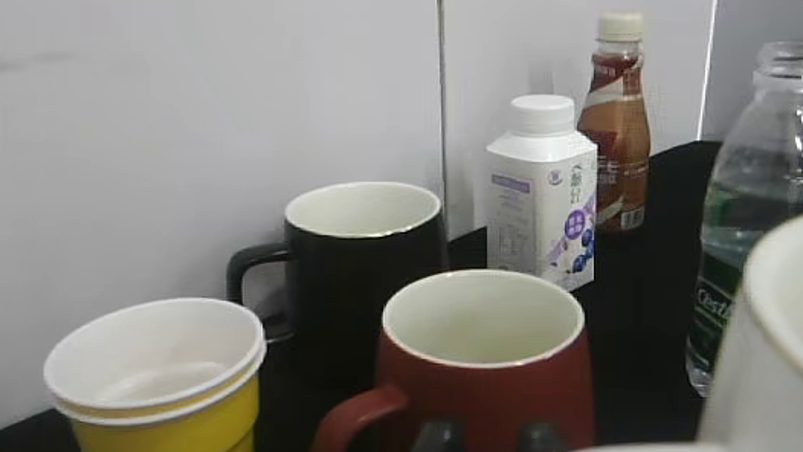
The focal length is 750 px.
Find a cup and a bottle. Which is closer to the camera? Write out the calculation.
Cup: pixel (359, 238), depth: about 37.1 cm
Bottle: pixel (614, 113), depth: about 55.6 cm
Depths: 37.1 < 55.6
Closer to the camera: cup
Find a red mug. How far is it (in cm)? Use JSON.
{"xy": [481, 348], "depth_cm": 33.6}
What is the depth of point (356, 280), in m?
0.376
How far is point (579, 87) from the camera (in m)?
0.659
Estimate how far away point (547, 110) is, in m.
0.458
